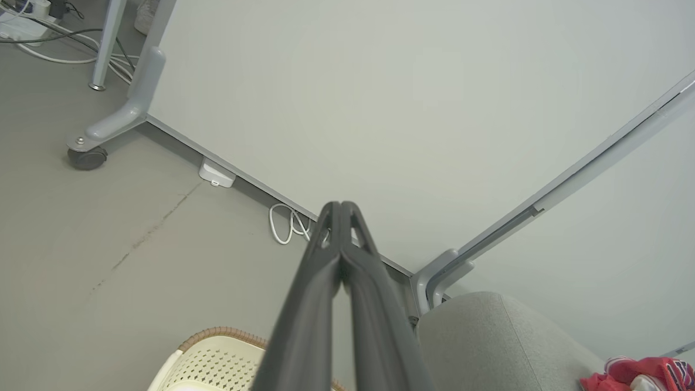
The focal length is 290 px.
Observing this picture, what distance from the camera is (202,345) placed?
0.395 m

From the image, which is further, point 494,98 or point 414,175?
point 414,175

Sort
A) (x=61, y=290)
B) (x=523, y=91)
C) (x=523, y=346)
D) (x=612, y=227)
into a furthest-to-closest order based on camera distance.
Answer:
(x=612, y=227)
(x=523, y=91)
(x=523, y=346)
(x=61, y=290)

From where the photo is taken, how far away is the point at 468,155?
0.734 meters

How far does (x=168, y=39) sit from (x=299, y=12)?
0.305 meters

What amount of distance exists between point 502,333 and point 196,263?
64.8 centimetres

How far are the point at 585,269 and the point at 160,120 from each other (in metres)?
1.350

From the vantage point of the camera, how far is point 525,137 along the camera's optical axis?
0.698 metres

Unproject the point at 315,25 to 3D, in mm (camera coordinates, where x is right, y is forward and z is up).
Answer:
(-67, 590, 357)

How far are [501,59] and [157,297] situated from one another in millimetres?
840

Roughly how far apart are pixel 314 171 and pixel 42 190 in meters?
0.556

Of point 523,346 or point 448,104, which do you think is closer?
point 523,346

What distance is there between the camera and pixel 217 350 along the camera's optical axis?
421mm

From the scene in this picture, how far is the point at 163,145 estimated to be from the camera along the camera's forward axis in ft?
2.556

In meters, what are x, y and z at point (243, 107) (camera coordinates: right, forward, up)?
(-0.253, 0.692, 0.215)

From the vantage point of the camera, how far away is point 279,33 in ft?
1.970

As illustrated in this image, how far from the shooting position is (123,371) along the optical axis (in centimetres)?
42.3

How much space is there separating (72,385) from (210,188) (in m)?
0.494

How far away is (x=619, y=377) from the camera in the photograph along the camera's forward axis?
0.485 m

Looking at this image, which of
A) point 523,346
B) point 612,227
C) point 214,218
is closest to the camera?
point 523,346

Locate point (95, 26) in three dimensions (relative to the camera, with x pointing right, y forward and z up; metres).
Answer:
(-0.865, 0.930, 0.582)

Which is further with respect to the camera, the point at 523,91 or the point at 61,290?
the point at 523,91

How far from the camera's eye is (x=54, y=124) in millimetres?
619
